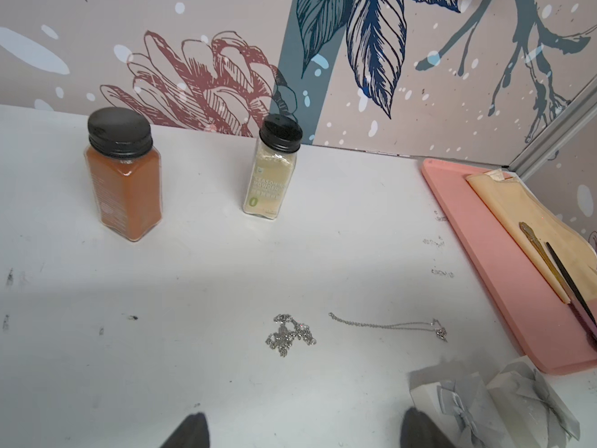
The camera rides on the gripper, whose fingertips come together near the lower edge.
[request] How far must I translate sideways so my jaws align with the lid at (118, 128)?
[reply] About 139 mm to the left, I think.
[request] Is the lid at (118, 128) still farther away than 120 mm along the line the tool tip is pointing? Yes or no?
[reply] yes
